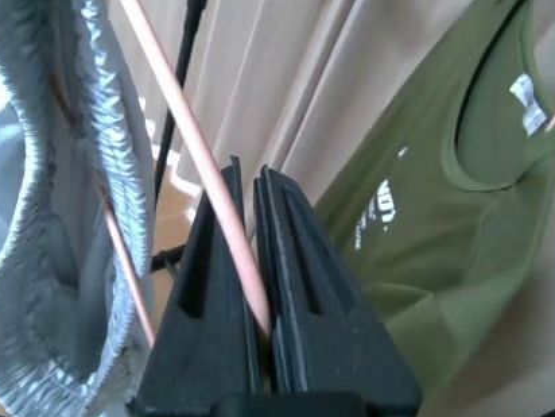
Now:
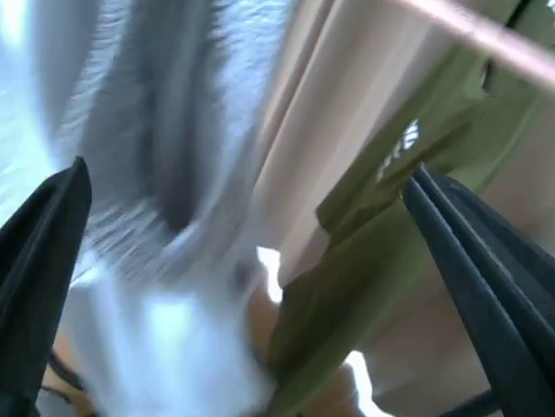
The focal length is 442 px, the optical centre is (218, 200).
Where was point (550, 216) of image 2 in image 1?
[536, 271]
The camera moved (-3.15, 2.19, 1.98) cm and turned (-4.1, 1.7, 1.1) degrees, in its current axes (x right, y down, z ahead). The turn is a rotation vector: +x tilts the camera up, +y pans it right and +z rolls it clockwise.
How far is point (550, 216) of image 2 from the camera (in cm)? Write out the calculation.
In image 1: (536, 271)
Lens distortion: small
Without the rotation = (536, 271) rotated by (4.1, -1.7, -1.1) degrees = (515, 232)
Disparity in x = 515 − 550 = -35 px
Pixels from centre = 515 − 218 = 297 px
Depth = (focal length × move right − pixels from centre × move ahead) / disparity = (442 × (-3.15) − 297 × 1.98) / (-35) = (-1392.3 − 588.06) / (-35) = -1980.36 / (-35) = 56.6 cm
